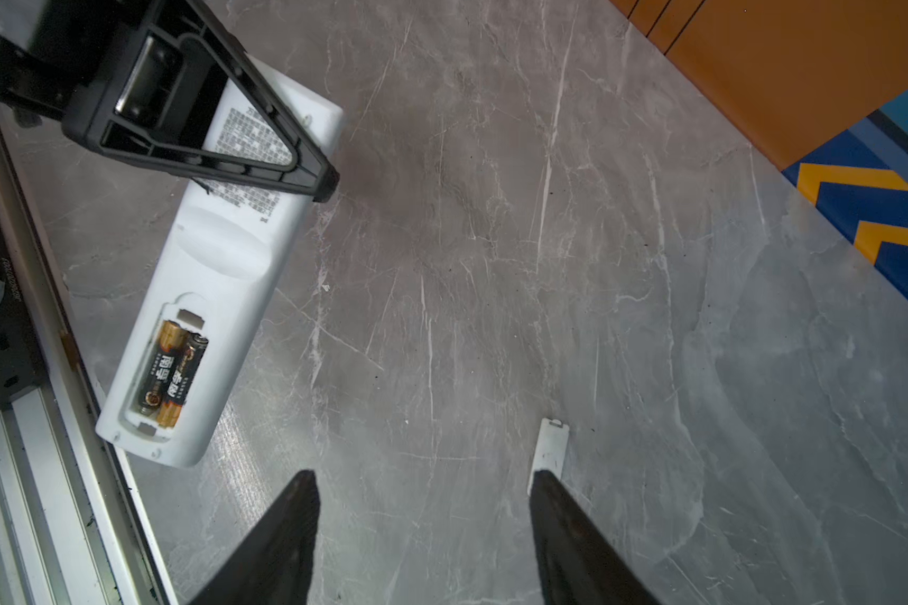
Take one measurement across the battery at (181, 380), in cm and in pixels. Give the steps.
True size ≈ 4.7 cm
Opposite edges: (163, 427), (199, 335)
Size in the image = √((199 − 163)² + (427 − 335)²) = 99 px
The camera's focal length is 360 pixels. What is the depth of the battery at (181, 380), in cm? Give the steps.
Distance from the camera = focal length × true size / size in the image = 360 × 4.7 / 99 = 17.1 cm
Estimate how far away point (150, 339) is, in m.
0.162
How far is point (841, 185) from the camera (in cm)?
39.7
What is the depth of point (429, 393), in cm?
31.3
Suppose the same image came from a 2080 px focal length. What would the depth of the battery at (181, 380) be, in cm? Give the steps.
Distance from the camera = focal length × true size / size in the image = 2080 × 4.7 / 99 = 98.7 cm
